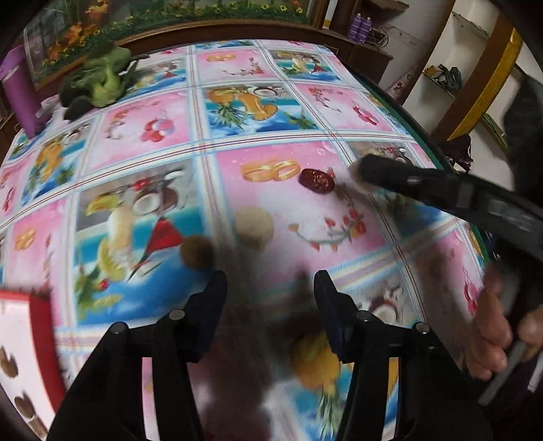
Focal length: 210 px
- If the red date were nudged slightly to the left in the image, would the gap between it and the brown round fruit at (x=197, y=253) in the photo shrink?
= yes
- Does moving the red date a short way to the right in the image take it farther from the brown round fruit at (x=197, y=253)?
= yes
